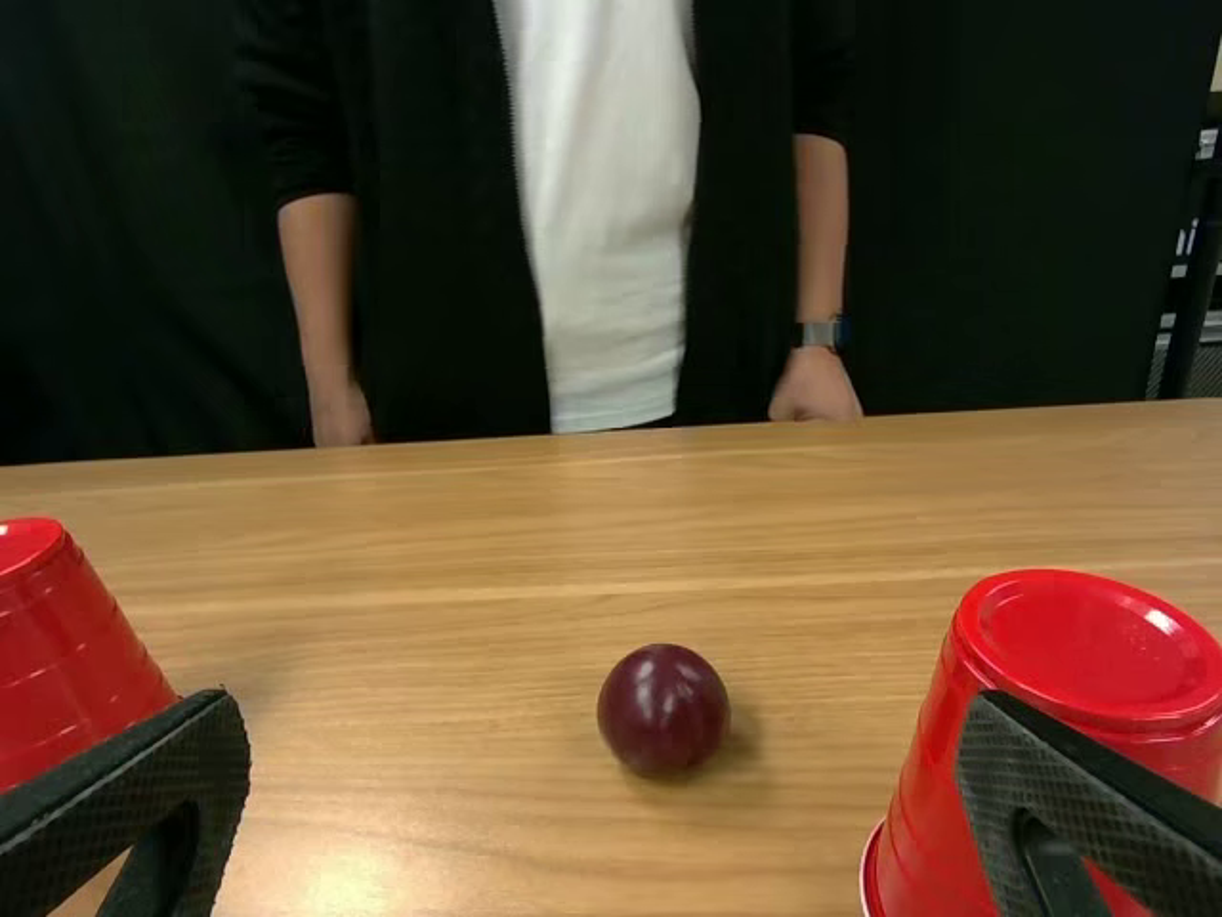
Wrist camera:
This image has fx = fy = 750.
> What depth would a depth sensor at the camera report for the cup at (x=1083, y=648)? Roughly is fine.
approx. 19 centimetres
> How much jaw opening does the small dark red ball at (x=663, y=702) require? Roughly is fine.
approx. 5 centimetres
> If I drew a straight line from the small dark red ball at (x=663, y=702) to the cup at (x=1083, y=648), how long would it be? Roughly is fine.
approx. 15 centimetres
